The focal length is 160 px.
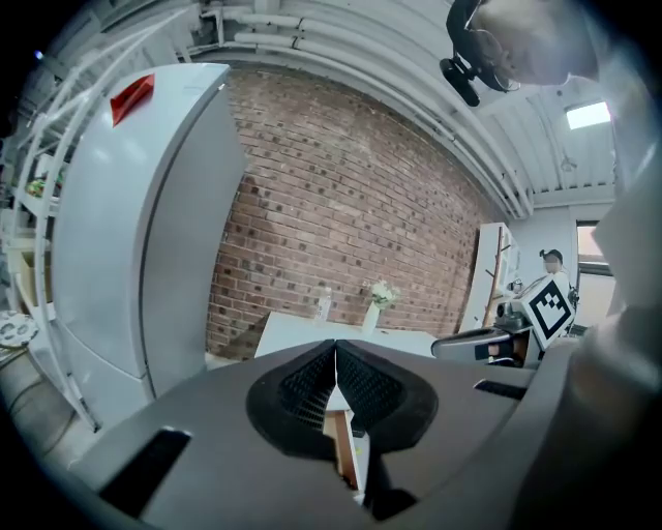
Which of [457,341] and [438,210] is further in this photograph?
[438,210]

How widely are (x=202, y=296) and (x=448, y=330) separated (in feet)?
6.420

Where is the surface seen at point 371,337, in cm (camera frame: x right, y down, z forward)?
(22.3, 41.3, 83.3)

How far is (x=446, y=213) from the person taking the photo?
3.819 ft

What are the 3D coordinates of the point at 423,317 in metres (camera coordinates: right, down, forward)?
(0.754, 0.429, 1.161)

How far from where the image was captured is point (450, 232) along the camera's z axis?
1194mm

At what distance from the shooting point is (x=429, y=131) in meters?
1.051

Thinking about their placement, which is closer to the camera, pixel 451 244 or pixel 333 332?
pixel 333 332

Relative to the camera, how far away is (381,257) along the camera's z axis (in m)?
0.996

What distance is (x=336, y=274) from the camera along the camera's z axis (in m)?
0.918

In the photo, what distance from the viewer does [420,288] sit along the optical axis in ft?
3.686

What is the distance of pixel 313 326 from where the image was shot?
800mm

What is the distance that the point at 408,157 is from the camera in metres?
1.007

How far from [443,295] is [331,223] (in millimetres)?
1168

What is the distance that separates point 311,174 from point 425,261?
1023 millimetres

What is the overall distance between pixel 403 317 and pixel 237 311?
3.689 ft

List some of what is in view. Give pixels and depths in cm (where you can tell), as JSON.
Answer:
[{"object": "drawer", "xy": [338, 440]}, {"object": "desk", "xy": [301, 336], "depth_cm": 65.6}]

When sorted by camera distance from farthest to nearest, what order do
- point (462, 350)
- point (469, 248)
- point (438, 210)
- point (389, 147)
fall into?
point (469, 248), point (438, 210), point (389, 147), point (462, 350)
